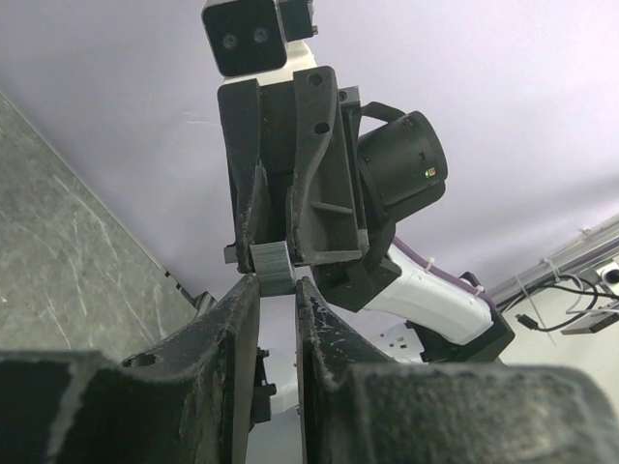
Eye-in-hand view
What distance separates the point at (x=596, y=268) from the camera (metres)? About 0.700 metres.
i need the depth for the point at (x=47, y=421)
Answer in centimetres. About 3.0 centimetres.
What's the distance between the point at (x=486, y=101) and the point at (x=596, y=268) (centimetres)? About 33.4 centimetres.
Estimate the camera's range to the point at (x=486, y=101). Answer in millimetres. About 642 millimetres.
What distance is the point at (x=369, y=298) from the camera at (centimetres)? About 34.5 centimetres.
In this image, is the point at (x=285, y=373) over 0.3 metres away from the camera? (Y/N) Y.
